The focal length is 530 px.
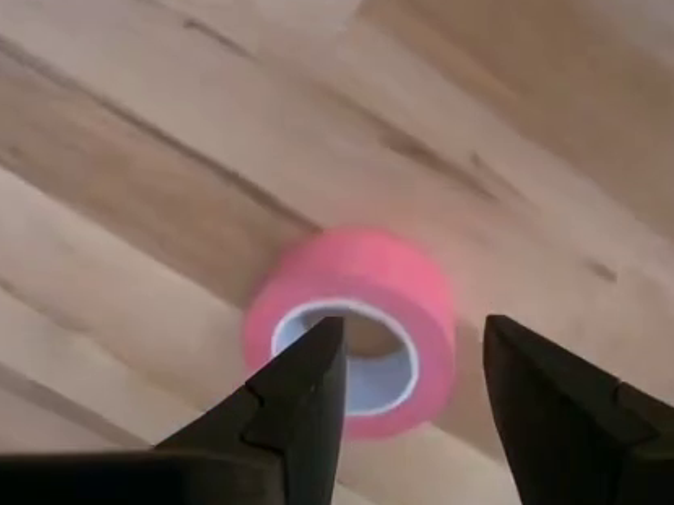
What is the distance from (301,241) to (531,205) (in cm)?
6.8

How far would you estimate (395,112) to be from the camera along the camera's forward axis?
0.447 ft

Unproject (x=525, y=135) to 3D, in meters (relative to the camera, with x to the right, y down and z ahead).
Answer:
(0.048, -0.030, 0.130)

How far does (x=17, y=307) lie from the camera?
208mm

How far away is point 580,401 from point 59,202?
6.67 inches

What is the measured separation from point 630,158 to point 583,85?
2.3cm

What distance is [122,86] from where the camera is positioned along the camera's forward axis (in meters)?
0.15

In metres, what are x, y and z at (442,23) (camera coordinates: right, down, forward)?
(0.025, -0.055, 0.123)

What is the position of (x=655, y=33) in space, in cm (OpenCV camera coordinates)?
(7.2, -5.0, 11.3)

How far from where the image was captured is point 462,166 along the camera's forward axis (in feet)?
0.46

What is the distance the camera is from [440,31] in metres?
0.12

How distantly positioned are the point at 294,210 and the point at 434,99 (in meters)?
0.05

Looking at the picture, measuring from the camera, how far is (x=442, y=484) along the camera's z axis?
0.20m

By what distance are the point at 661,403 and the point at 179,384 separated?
176 mm

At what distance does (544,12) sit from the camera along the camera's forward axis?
11.7 centimetres

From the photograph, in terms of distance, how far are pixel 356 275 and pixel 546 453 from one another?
7.0 cm

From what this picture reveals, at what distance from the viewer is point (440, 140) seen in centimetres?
13.7

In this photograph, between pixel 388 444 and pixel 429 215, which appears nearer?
pixel 429 215

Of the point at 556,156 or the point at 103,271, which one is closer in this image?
the point at 556,156

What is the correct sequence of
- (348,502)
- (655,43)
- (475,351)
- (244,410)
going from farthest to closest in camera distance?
1. (348,502)
2. (475,351)
3. (655,43)
4. (244,410)

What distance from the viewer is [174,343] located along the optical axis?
196mm

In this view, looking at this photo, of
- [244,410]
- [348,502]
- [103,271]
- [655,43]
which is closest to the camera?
[244,410]

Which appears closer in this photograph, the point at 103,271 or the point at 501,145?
the point at 501,145
